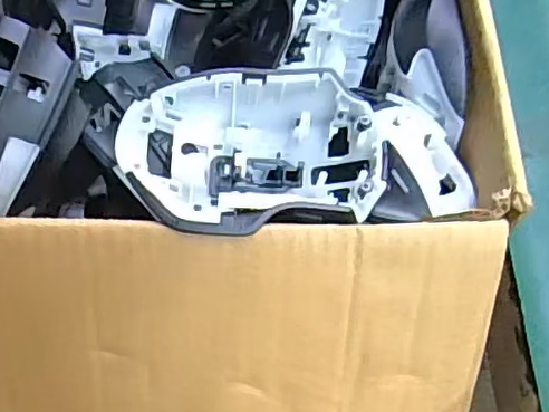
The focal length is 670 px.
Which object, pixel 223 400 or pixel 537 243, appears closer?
pixel 223 400

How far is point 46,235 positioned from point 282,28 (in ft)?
0.579

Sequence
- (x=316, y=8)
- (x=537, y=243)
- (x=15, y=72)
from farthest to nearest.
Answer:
(x=316, y=8) > (x=537, y=243) > (x=15, y=72)

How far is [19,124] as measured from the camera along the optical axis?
273 millimetres

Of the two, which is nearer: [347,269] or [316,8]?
[347,269]

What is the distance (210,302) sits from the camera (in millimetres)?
287

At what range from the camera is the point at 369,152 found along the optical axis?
0.995 ft

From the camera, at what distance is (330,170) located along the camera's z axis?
1.037 feet

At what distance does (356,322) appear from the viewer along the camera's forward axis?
298 millimetres

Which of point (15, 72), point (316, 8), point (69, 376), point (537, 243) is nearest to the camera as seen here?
point (15, 72)

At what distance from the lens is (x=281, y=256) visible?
283 mm

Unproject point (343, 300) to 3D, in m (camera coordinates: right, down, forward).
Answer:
(0.030, 0.042, 0.294)

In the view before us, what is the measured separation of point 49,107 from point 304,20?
182 millimetres

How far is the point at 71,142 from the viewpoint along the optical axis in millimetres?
298

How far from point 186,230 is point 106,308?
0.053 metres

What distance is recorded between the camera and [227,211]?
281 mm

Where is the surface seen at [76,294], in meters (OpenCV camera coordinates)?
(-0.087, 0.039, 0.284)

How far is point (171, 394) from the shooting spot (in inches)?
12.13

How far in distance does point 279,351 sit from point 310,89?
0.392 feet

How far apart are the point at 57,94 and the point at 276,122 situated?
0.328ft

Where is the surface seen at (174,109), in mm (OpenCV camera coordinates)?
(-46, -43, 304)

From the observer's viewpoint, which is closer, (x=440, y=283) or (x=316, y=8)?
(x=440, y=283)
